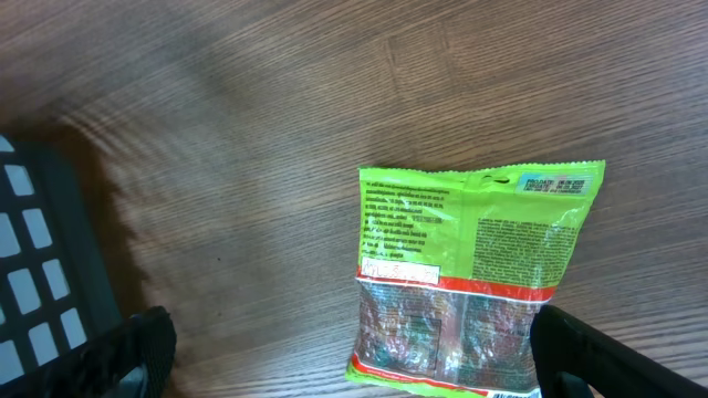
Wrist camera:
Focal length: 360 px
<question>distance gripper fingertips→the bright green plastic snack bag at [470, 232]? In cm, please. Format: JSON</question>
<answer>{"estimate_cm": 14.4}</answer>
